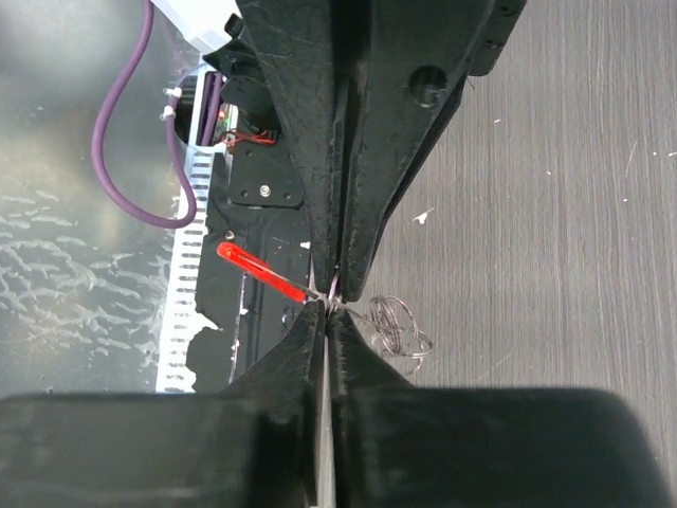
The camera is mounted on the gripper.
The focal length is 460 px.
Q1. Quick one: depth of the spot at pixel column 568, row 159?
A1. 432 mm

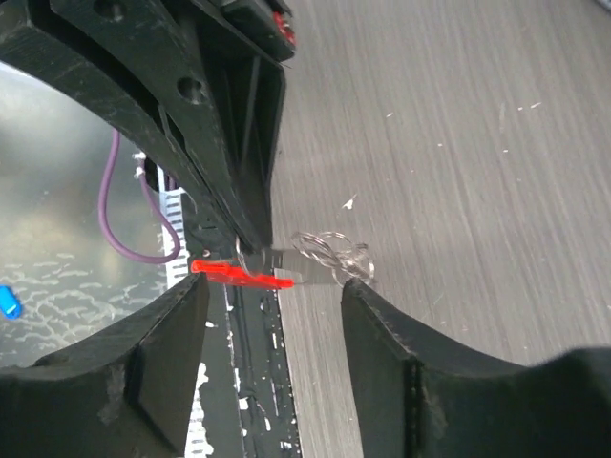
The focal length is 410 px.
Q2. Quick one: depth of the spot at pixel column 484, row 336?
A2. 448 mm

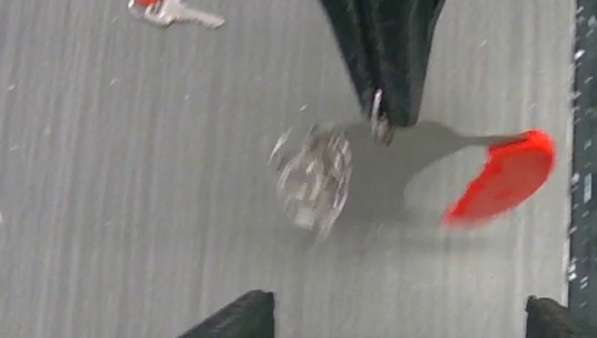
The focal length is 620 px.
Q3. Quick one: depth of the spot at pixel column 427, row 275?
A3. 371 mm

